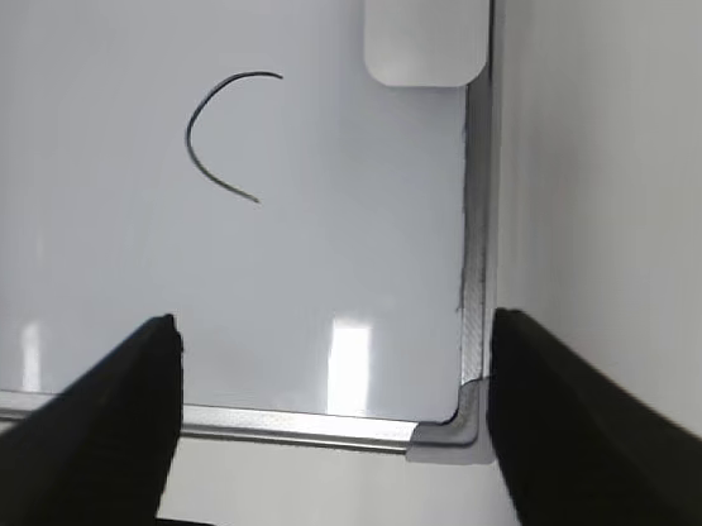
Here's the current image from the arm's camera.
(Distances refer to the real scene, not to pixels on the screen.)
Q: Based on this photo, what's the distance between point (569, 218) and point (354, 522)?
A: Estimated: 209 mm.
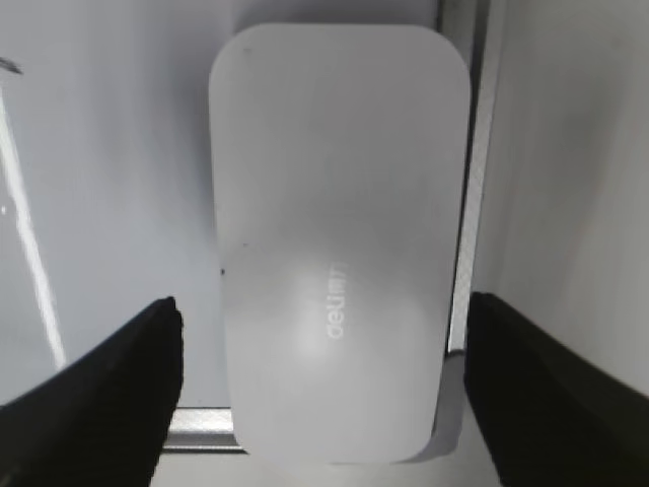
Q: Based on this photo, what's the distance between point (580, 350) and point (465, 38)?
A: Estimated: 126 mm.
